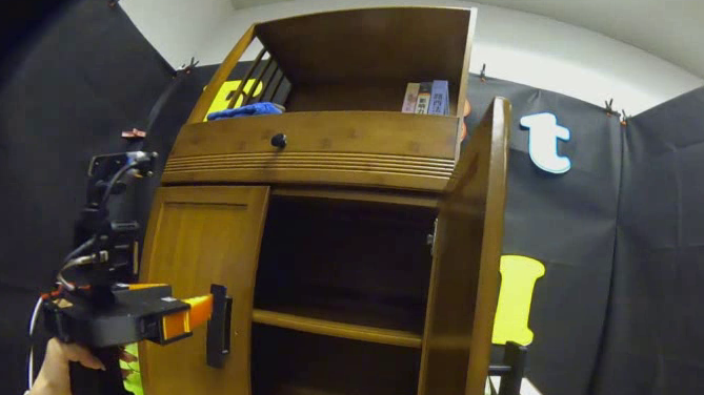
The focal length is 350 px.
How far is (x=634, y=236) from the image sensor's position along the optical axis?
82.1cm

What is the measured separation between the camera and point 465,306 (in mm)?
185

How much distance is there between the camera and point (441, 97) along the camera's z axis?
0.82 meters

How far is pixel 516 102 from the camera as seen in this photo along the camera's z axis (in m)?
1.19

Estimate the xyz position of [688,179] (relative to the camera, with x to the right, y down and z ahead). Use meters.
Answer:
(0.982, -0.145, 0.645)

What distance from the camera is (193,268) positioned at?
535mm

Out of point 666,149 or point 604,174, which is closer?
point 666,149

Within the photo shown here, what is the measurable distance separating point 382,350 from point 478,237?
0.72 meters

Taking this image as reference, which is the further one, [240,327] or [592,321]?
[592,321]

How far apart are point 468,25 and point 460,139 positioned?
0.39 metres

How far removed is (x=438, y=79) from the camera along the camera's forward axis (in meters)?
0.98

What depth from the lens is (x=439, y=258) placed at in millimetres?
385

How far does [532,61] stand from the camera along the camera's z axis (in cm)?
157.4

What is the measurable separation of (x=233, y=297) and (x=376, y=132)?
37.1 cm

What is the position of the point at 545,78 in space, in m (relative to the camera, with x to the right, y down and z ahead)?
(0.907, -0.758, 1.435)

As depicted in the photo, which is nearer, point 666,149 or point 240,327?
point 240,327

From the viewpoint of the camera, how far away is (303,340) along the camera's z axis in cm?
81.7

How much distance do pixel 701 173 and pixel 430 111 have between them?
0.84 metres

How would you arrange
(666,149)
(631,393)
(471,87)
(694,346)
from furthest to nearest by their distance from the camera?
1. (471,87)
2. (666,149)
3. (631,393)
4. (694,346)

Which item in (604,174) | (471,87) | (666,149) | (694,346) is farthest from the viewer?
(471,87)

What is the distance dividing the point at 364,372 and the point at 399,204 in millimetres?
561

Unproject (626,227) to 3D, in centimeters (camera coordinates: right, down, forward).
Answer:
(92.3, 6.8, 86.8)

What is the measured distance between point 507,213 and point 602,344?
619 mm
